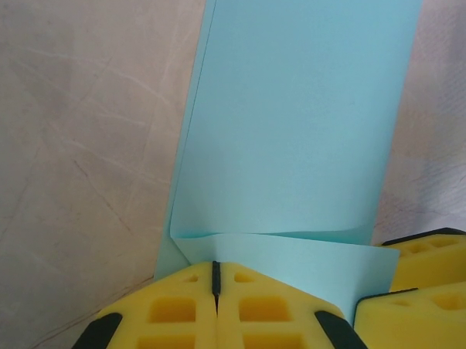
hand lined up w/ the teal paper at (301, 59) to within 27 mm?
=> Nope
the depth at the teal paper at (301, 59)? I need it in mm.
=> Roughly 93 mm
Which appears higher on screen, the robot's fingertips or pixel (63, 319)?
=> The robot's fingertips
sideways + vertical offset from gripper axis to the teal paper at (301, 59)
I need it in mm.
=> 26 mm to the right, 61 mm up
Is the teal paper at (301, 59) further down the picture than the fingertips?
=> Nope
